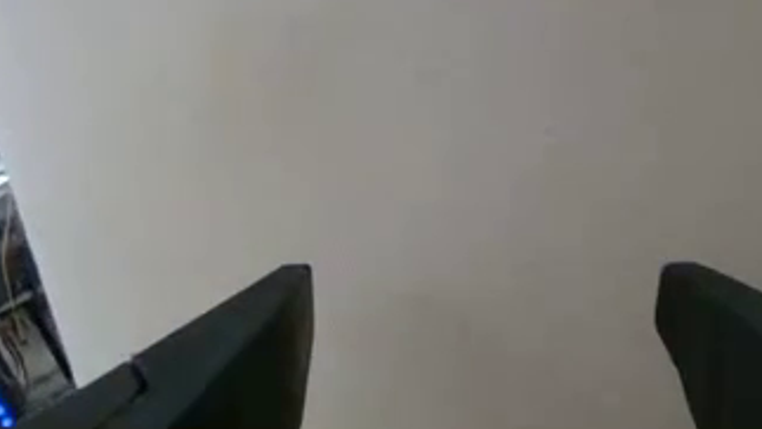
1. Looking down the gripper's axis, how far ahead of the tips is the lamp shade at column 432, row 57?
5.8 cm
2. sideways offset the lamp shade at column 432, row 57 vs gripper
Left by 1.0 cm
